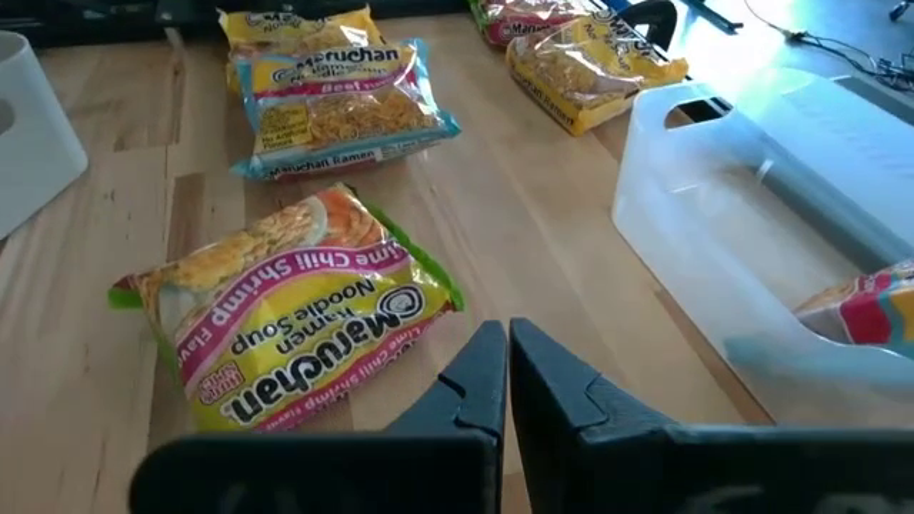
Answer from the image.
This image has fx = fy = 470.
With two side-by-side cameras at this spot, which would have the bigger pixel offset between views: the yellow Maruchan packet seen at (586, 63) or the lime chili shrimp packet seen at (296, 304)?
the lime chili shrimp packet
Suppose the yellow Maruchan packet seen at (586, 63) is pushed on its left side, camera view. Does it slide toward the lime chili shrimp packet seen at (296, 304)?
no
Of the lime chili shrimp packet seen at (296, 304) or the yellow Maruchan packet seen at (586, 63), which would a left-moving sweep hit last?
the lime chili shrimp packet
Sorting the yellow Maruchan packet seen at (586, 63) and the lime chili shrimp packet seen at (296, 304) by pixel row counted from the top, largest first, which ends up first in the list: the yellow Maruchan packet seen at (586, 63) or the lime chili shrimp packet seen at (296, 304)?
the lime chili shrimp packet
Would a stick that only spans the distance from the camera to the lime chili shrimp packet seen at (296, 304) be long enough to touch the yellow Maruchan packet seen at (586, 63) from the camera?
no
